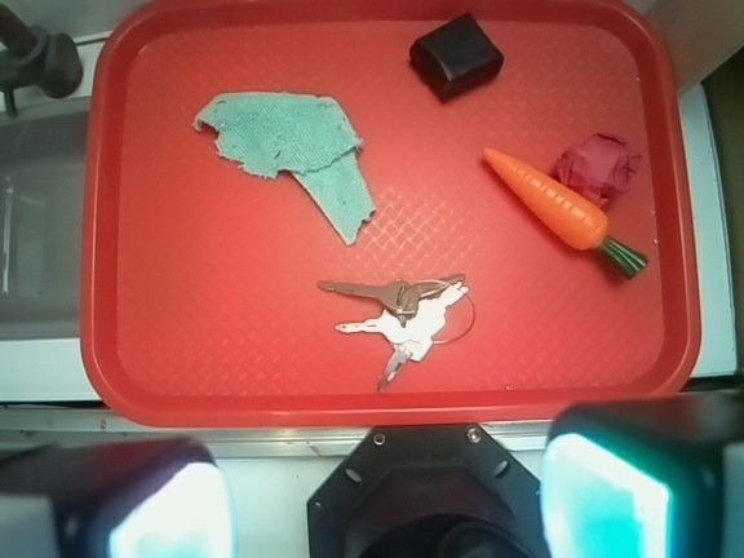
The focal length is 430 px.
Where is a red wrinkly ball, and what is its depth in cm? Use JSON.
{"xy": [597, 168], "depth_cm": 25.9}
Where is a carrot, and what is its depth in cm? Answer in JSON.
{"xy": [549, 200], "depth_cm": 27.0}
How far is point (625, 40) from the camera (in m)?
0.301
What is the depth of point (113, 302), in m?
0.288
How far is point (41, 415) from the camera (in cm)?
30.1
